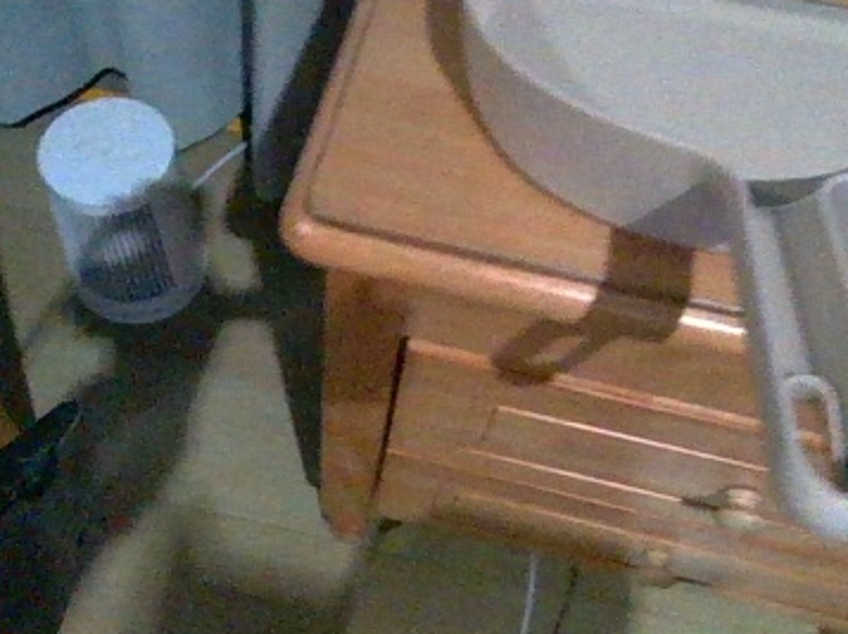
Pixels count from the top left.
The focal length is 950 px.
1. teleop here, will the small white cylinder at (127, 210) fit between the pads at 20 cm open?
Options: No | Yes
Yes
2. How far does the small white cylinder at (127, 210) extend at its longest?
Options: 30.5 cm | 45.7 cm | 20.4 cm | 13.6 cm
20.4 cm
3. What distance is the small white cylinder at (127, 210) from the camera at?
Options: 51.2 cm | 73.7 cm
73.7 cm
